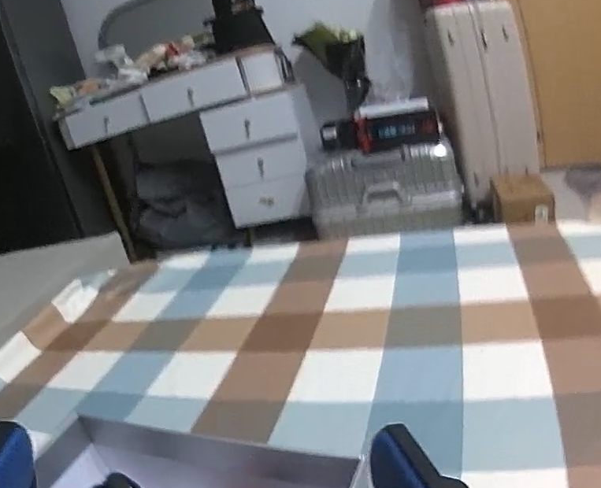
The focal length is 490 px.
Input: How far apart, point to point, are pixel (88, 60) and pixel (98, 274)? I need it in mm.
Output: Approx. 1903 millimetres.
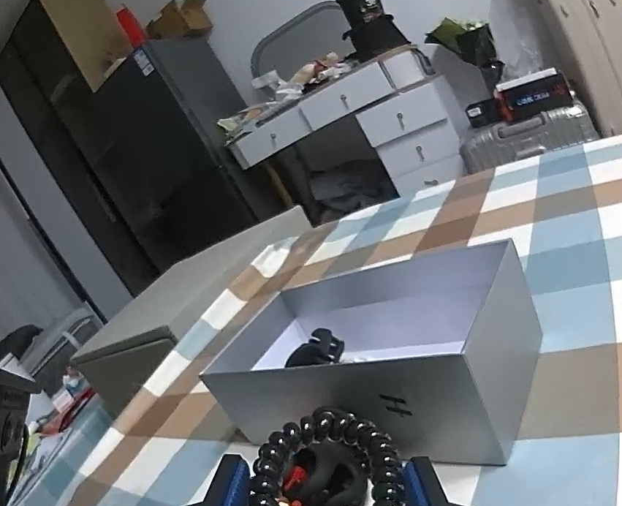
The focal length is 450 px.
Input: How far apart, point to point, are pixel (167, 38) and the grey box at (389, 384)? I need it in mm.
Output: Approx. 2545 millimetres.
